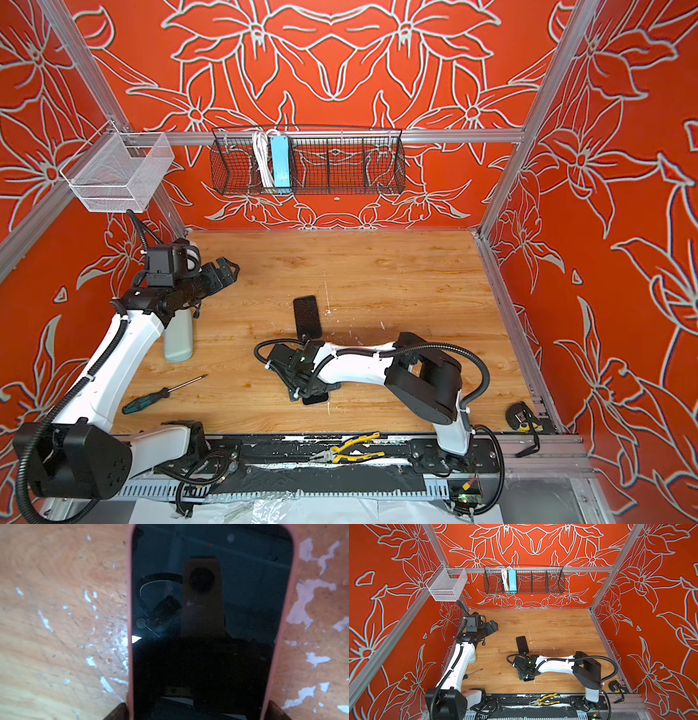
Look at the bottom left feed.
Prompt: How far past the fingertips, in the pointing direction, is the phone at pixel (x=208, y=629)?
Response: 1.1 cm

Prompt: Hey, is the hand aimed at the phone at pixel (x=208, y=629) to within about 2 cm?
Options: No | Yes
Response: No

